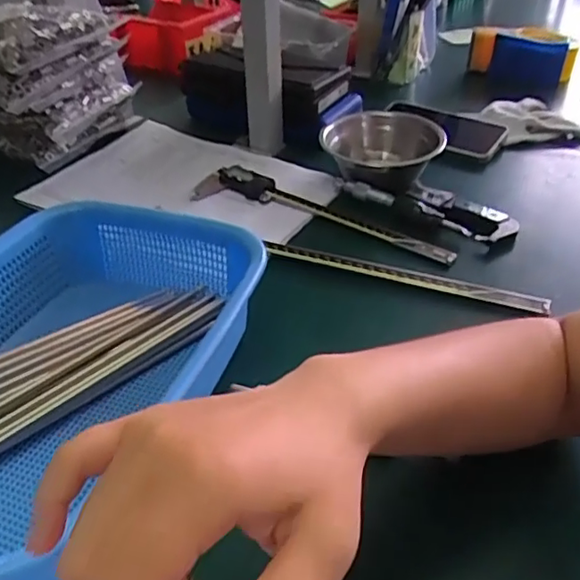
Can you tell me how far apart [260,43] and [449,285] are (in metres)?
0.287

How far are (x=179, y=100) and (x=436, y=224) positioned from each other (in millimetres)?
460

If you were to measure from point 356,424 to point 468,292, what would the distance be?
0.285 m

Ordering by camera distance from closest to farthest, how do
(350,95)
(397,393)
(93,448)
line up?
1. (93,448)
2. (397,393)
3. (350,95)

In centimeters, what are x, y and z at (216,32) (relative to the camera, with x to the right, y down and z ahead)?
(-10.4, -36.3, 83.1)

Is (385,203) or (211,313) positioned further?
(385,203)

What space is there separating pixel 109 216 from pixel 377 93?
1.733ft

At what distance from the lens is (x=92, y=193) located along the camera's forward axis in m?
0.668

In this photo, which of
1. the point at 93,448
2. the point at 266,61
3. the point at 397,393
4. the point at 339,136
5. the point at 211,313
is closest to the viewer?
the point at 93,448

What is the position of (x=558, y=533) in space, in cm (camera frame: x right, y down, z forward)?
(16.9, 15.3, 37.0)

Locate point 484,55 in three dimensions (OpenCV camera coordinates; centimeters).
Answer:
(28.9, -34.7, 87.3)

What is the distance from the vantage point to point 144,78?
33.02 inches

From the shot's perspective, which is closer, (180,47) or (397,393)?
(397,393)

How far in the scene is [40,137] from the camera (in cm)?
65.3

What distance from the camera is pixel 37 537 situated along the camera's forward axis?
20.2 centimetres

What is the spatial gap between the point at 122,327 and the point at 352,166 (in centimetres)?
28.5

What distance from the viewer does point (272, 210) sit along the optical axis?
60.3cm

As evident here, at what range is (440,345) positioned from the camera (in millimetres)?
306

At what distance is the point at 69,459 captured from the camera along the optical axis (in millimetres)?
210

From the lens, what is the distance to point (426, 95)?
0.895m

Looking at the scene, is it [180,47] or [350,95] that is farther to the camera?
[180,47]

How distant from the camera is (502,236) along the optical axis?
0.525 m

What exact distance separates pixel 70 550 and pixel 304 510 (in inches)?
2.81
